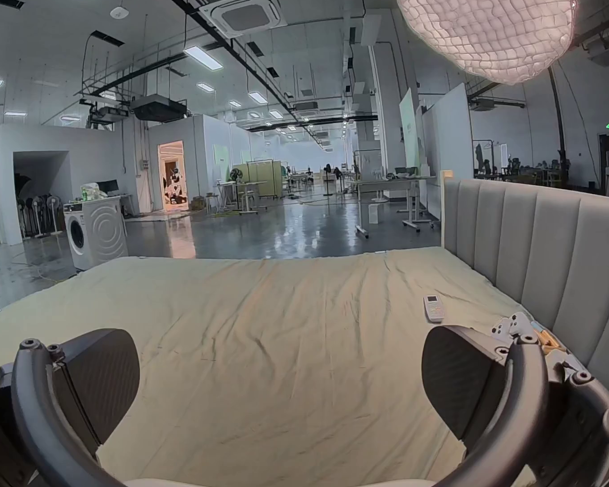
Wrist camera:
distance from camera to the surface at (214, 408)?
I'd say 41.9 cm.
distance from camera to the surface at (439, 129)?
I'd say 304.9 cm.
distance from camera to the surface at (241, 424)?
I'd say 39.1 cm.
distance from camera to the surface at (265, 340)?
I'd say 65.3 cm.
distance from camera to the surface at (162, 107)?
I'd say 580.9 cm.
distance from camera to the surface at (82, 154)?
I'd say 518.1 cm.
How far is the surface at (241, 424) located from the surface at (475, 250)?
Looks like 96.4 cm.
Estimate the camera's range to the surface at (475, 250).
The depth is 86.9 cm.
